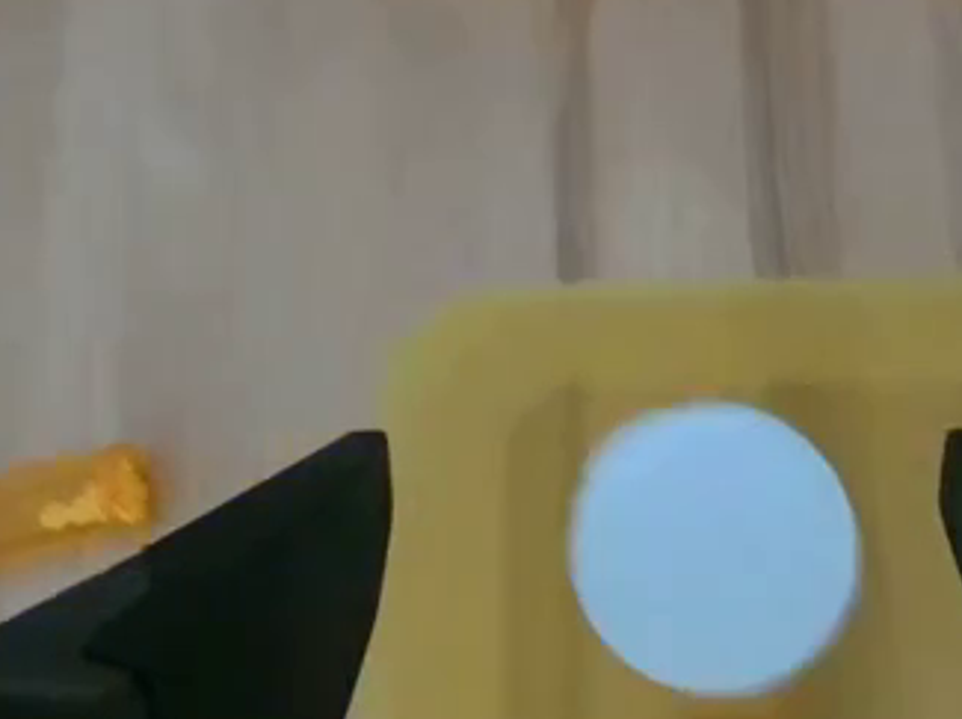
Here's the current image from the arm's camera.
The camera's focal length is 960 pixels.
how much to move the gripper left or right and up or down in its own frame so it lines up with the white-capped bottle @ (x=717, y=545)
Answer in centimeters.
right: 1.0 centimeters; down: 3.0 centimeters

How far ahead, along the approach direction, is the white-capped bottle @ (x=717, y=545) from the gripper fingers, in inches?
1.2 inches

